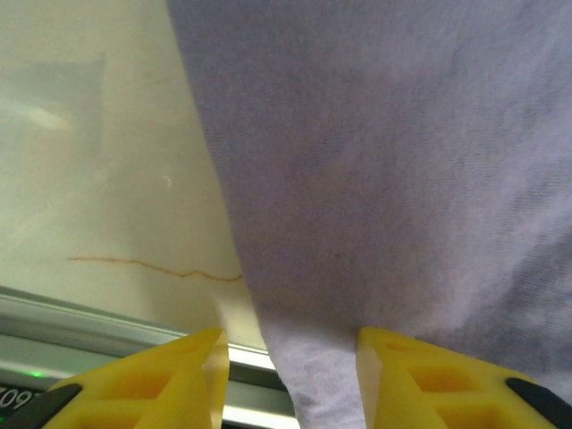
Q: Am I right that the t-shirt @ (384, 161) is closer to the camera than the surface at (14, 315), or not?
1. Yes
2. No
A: 1
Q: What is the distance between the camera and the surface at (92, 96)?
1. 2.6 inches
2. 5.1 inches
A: 1
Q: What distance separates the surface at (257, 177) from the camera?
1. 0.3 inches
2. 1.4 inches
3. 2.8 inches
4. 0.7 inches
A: 3
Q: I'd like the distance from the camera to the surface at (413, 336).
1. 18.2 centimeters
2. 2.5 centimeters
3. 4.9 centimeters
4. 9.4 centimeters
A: 4
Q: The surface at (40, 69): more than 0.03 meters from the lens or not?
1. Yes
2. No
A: 1
